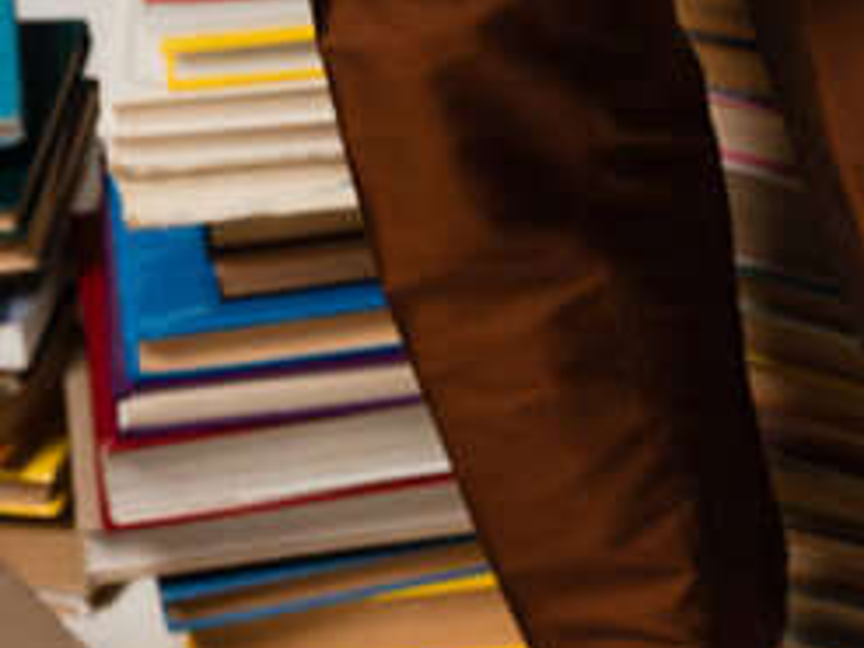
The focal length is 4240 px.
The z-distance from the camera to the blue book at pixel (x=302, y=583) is 1.91 m.
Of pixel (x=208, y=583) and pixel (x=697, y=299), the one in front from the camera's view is pixel (x=697, y=299).
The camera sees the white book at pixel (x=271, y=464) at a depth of 1.87 m.
